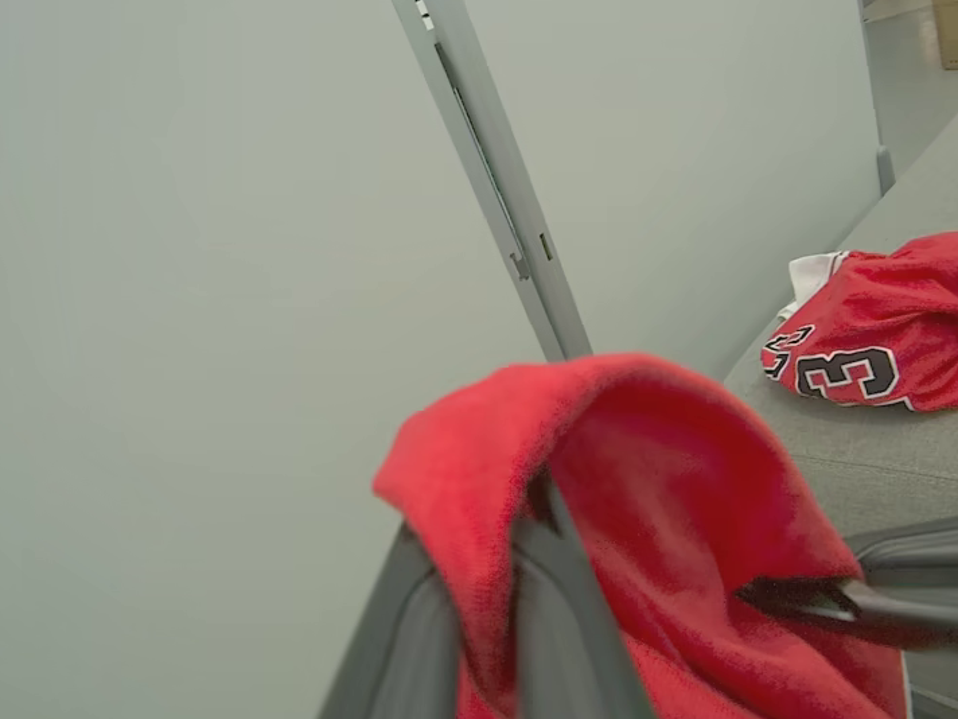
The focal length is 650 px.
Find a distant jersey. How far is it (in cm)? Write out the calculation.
Position in the image: (896, 327)
Endpoints: (896, 249), (921, 412)
Span in the image = √((921 - 896)² + (412 - 249)²) = 165 px
True span ≈ 13.2 cm
Depth = focal length · true span / span in the image = 650 · 13.2 / 165 = 52.0 cm
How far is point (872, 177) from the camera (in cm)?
126.2
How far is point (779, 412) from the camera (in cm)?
59.0
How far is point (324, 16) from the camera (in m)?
0.604
